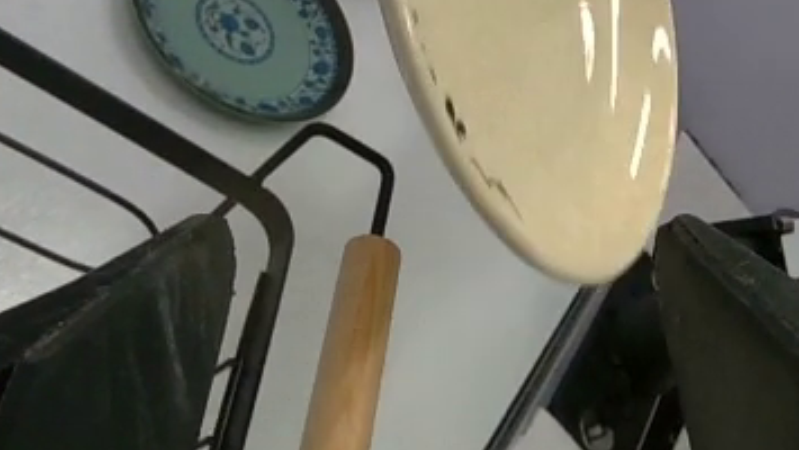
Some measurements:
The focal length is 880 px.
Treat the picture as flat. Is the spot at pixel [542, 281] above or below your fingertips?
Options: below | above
below
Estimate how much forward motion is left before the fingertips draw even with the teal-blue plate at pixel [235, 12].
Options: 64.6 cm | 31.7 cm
31.7 cm
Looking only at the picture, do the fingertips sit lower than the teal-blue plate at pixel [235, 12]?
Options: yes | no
yes
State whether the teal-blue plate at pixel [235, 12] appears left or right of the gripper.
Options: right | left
left
